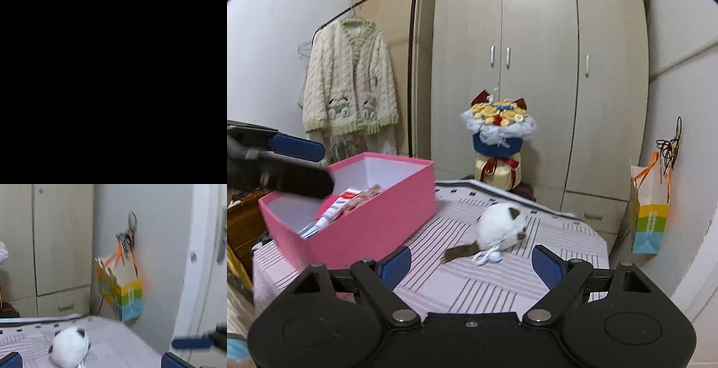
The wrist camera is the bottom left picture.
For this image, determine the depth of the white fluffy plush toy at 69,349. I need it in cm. I'd estimate 37.4 centimetres.
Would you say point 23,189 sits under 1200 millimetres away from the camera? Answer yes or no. Yes
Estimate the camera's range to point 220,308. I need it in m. Looks like 0.906 metres.
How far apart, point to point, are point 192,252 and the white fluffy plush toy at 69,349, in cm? ~55.3 centimetres
